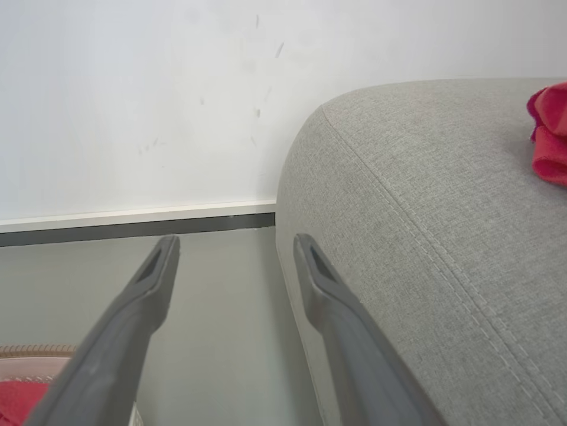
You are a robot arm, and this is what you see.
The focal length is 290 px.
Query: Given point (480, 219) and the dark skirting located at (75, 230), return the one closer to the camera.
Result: Point (480, 219)
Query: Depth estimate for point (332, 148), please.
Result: 28.0 centimeters
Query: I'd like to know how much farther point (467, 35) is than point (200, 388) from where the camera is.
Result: 9.7 centimeters
